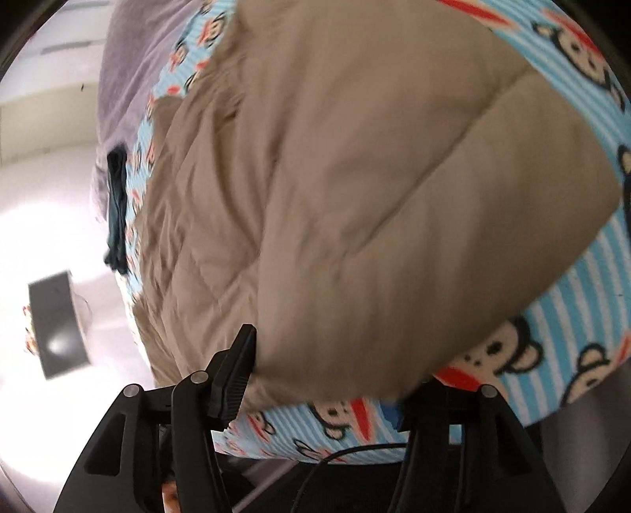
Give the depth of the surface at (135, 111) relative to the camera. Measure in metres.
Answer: 0.512 m
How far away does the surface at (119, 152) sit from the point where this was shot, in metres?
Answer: 0.592 m
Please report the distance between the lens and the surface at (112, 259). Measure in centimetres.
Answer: 59.4 cm
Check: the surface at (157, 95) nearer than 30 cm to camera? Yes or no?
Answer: no
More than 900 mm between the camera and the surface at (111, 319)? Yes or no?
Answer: yes
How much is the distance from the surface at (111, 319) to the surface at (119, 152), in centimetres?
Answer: 122.4 cm
